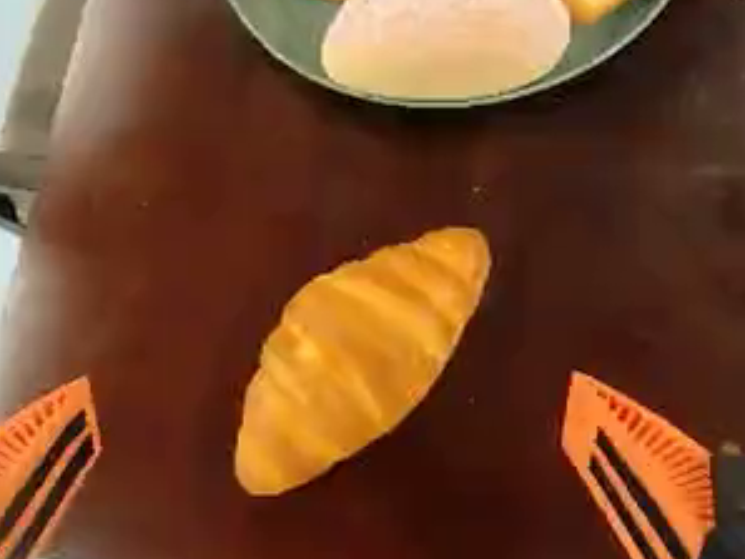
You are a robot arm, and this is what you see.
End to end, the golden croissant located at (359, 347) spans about 140mm.
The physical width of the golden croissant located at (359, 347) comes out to 65mm.
